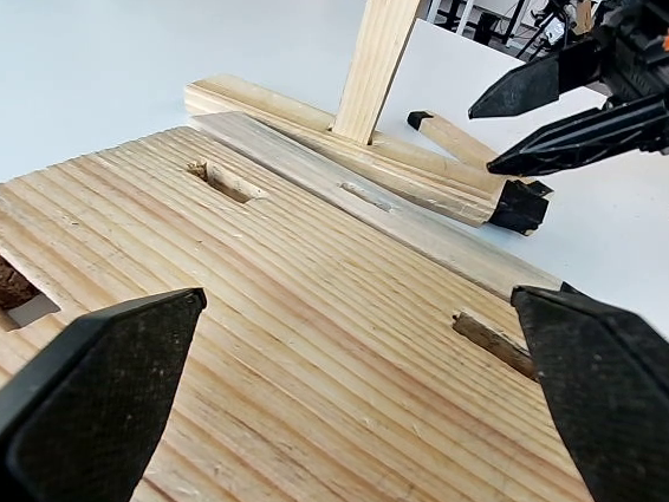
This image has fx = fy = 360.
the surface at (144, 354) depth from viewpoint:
7.2 centimetres
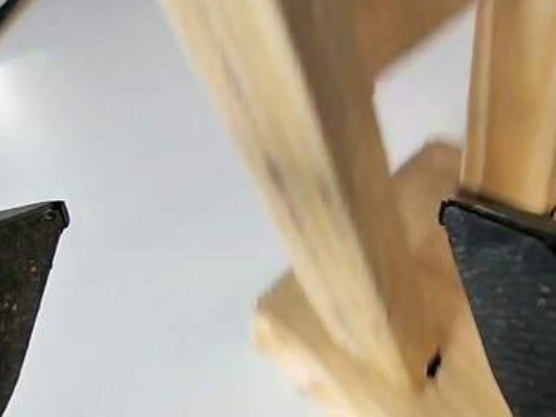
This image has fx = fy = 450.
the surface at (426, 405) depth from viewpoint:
16.0 centimetres
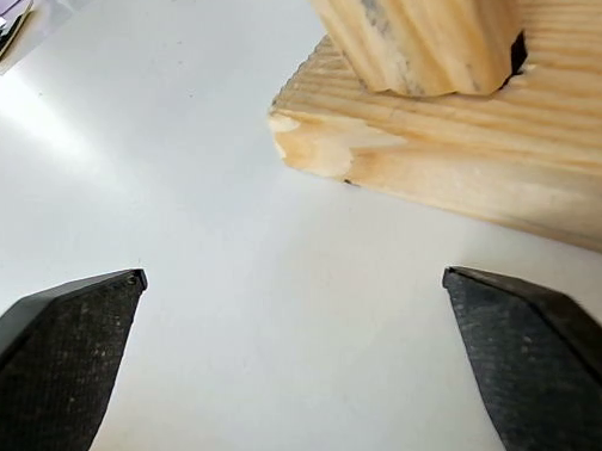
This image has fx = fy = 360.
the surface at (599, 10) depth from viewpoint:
10.7 centimetres
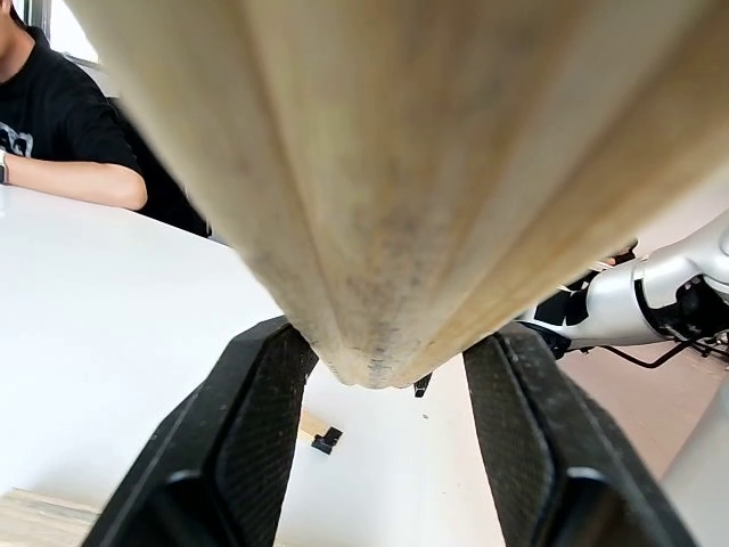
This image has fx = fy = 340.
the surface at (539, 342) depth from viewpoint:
7.2 centimetres
